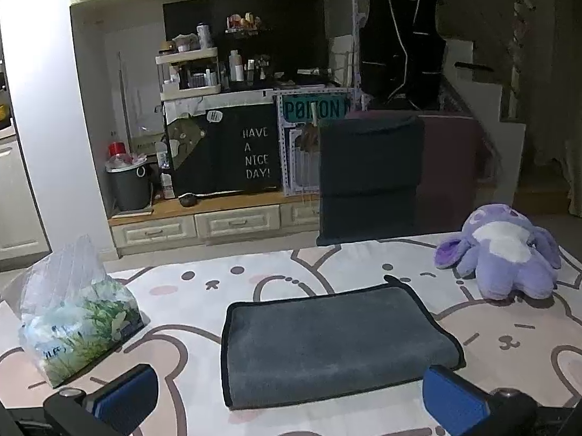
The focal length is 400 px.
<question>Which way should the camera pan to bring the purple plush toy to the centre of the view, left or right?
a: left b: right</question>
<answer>b</answer>
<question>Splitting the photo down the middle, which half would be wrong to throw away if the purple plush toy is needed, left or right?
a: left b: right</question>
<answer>b</answer>
